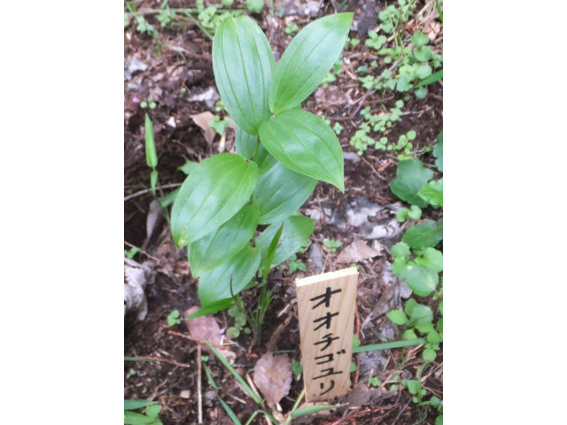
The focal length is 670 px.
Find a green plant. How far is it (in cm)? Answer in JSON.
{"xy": [259, 162], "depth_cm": 68.1}
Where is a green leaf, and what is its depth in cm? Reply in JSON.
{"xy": [243, 71], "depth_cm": 64.2}
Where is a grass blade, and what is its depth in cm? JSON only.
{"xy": [235, 374], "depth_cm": 76.9}
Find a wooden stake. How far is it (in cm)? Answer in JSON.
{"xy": [326, 331], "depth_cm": 68.2}
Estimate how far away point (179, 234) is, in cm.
61.7
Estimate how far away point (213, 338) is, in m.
0.809
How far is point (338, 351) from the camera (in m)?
0.704
